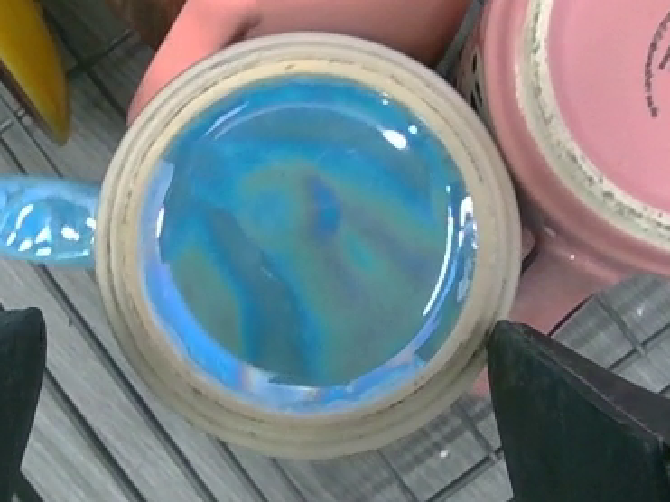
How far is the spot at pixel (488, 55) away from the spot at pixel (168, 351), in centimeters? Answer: They're about 8.6 centimetres apart.
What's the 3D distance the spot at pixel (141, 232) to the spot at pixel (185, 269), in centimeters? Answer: roughly 1.1 centimetres
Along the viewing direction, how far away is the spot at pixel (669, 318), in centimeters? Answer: It's roughly 28.9 centimetres from the lens.
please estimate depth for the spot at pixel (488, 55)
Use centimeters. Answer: The spot at pixel (488, 55) sits about 15.9 centimetres away.
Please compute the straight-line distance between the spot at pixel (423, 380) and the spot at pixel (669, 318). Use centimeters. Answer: Roughly 17.2 centimetres in a straight line.
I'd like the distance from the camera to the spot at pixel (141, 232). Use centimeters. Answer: Roughly 15.0 centimetres from the viewpoint.
